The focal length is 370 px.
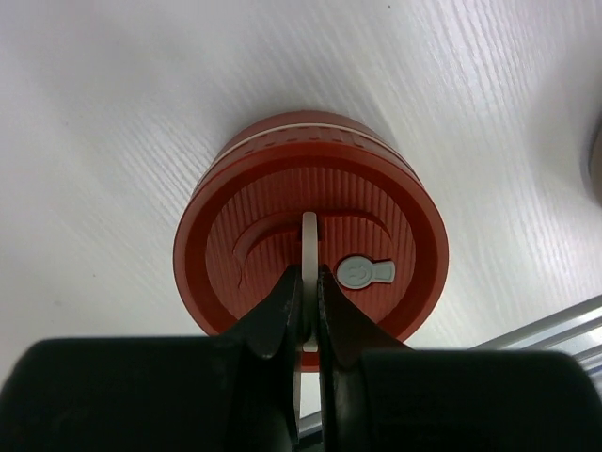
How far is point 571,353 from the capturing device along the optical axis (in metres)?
0.28

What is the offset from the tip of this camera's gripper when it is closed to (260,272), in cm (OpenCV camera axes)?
(-2.0, 0.0, 0.2)

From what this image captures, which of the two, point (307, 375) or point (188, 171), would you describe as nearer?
point (307, 375)

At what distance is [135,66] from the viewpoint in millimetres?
168

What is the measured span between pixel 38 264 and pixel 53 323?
0.05m

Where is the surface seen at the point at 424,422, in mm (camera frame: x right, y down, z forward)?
(10, 16, 30)

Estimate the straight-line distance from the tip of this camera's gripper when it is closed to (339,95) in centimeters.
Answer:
8.9

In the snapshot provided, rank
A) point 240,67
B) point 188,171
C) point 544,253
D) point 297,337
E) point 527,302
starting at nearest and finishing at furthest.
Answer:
point 297,337, point 240,67, point 188,171, point 544,253, point 527,302

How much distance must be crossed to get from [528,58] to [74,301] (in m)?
0.29

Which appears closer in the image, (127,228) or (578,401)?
(578,401)

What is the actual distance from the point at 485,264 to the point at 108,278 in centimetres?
23.8

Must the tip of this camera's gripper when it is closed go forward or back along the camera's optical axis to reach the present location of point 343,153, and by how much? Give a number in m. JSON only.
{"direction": "back", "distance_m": 0.019}

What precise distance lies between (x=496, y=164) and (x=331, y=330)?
16.3 centimetres

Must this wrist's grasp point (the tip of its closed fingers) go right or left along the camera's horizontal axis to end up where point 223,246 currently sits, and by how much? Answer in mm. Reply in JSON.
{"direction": "left", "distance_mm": 34}

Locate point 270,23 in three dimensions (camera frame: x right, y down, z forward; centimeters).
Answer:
(-1.6, -9.0, 16.1)

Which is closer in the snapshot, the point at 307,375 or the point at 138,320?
the point at 307,375

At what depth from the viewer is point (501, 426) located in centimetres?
2.9

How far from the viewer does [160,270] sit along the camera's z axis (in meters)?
0.23

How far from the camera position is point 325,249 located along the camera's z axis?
14.8cm

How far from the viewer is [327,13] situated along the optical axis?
0.16m

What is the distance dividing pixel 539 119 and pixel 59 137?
0.802ft

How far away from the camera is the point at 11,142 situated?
183 mm

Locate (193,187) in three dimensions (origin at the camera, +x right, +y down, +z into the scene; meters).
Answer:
(-0.061, -0.021, 0.199)

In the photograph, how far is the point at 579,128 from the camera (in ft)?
0.63

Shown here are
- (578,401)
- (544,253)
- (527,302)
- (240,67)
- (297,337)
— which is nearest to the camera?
(578,401)

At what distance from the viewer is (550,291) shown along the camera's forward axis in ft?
0.81

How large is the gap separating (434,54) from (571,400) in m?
0.17
